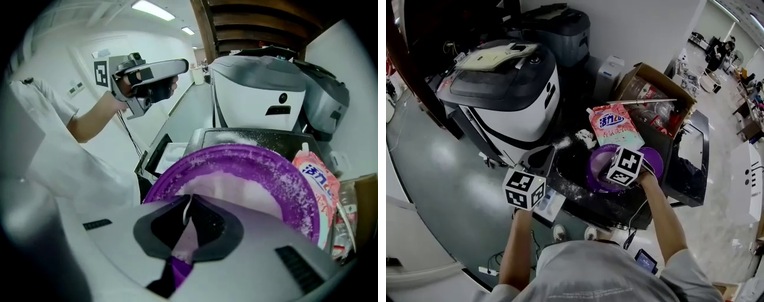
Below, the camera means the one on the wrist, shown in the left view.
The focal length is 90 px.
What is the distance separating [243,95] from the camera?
1.043 ft

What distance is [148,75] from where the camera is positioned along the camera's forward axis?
112 millimetres

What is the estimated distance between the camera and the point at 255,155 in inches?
3.30

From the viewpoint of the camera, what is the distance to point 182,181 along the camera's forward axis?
0.400 feet

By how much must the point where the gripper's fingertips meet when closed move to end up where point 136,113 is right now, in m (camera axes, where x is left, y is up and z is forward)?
(0.122, 0.141, 0.078)

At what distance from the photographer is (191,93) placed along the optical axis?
3193mm

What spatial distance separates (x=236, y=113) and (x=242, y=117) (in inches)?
1.35

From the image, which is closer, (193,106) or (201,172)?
(201,172)

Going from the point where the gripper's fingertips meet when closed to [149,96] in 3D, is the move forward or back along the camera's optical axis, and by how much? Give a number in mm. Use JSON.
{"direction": "forward", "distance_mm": 72}

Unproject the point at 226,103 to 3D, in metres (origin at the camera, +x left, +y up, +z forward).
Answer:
(-0.192, 0.259, 0.434)

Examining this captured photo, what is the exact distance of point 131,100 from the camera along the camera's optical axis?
0.515 ft

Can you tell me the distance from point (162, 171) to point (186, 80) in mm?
4249

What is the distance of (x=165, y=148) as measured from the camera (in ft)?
1.385

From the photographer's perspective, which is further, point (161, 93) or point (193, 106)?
point (193, 106)

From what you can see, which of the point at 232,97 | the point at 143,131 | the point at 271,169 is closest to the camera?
the point at 271,169

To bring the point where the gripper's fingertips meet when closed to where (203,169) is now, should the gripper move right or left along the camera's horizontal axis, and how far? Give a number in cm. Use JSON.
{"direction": "right", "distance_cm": 2.5}

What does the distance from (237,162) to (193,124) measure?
6.319 feet

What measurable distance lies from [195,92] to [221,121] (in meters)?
3.409

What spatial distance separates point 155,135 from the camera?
2.088 m

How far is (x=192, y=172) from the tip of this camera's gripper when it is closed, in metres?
0.029

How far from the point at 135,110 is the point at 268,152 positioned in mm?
252

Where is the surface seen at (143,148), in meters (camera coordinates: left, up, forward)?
(1.030, 0.043, 1.805)

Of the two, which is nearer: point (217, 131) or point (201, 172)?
point (201, 172)

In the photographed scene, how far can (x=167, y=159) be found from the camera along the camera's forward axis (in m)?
0.388

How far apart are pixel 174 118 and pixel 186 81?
2.281 meters

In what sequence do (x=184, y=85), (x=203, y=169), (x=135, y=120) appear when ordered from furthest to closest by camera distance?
(x=184, y=85) → (x=135, y=120) → (x=203, y=169)

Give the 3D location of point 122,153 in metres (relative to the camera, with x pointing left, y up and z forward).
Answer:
(1.255, -0.039, 1.381)
